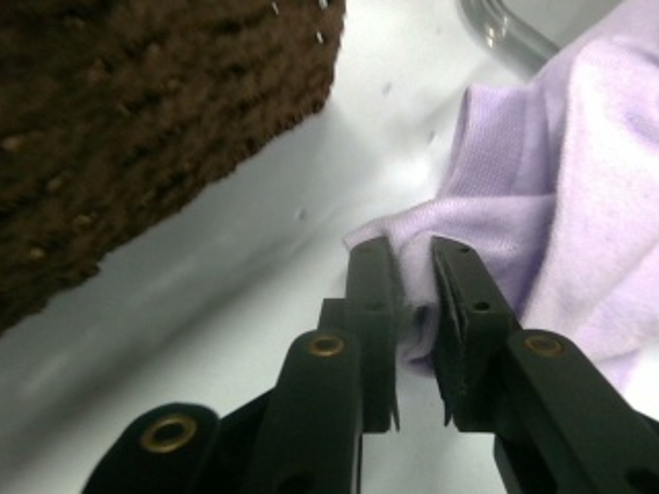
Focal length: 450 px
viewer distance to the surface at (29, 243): 3.6 in.
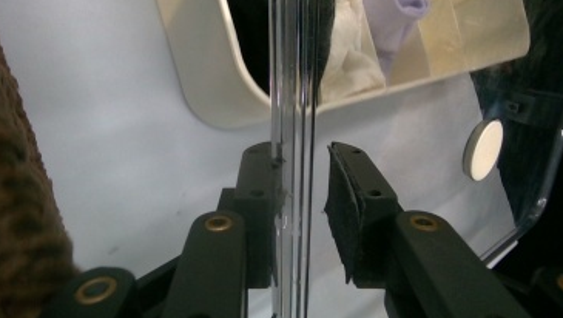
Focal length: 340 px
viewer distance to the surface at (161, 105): 7.1 in.
